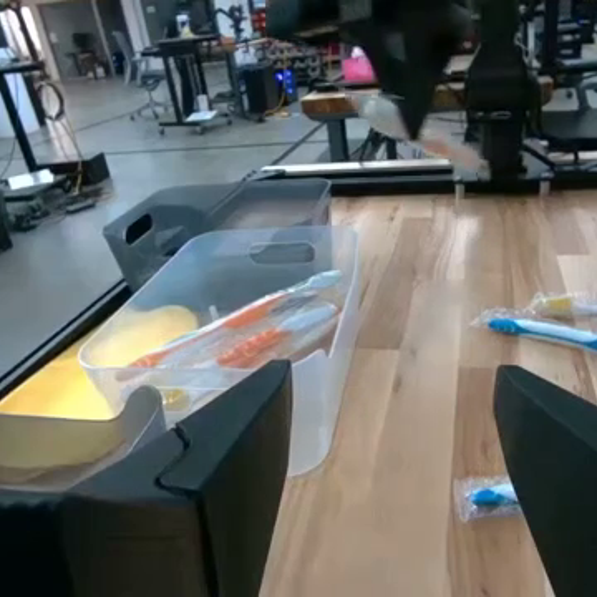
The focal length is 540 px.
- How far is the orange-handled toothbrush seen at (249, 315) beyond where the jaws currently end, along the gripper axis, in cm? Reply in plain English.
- Projected onto the approach axis, the distance from the fingertips to the orange-handled toothbrush seen at (249, 315) comes to 25.3 cm.
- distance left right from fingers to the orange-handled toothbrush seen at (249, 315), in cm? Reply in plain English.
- Seen from the wrist camera, the orange-handled toothbrush seen at (249, 315) is offset from the fingertips by 8.1 cm left.
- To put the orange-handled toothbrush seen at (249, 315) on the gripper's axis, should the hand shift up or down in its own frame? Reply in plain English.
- In the gripper's own frame, the vertical direction toward the orange-handled toothbrush seen at (249, 315) is down.
